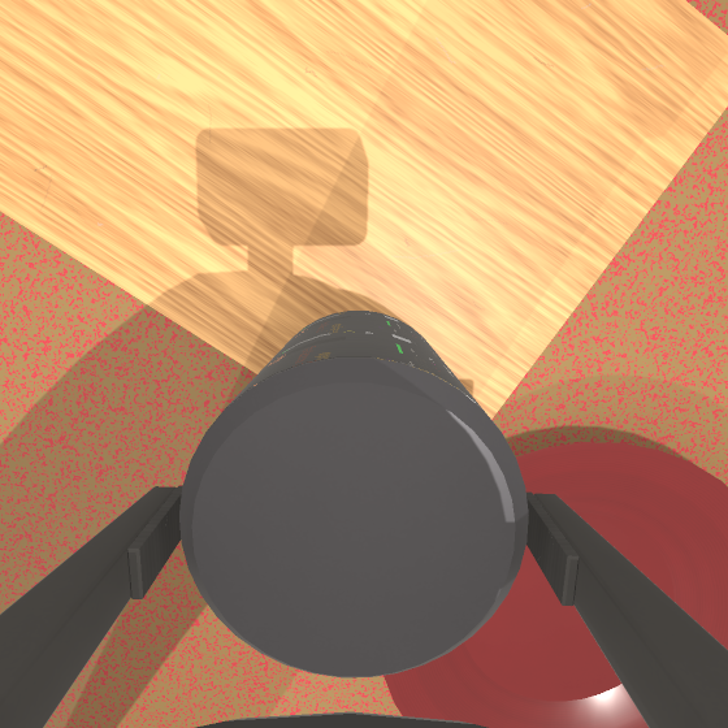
(1) Left or right of the gripper: the plate at column 549, row 640?
Solution: right
(2) Teleop check — nudging the hand 5 cm forward, would it still be short of the plate at column 549, row 640?
Solution: yep
(3) My fingers vs pixel column 554, row 434: how far apart, left to right? A rough figure will do.
Solution: 8 cm right
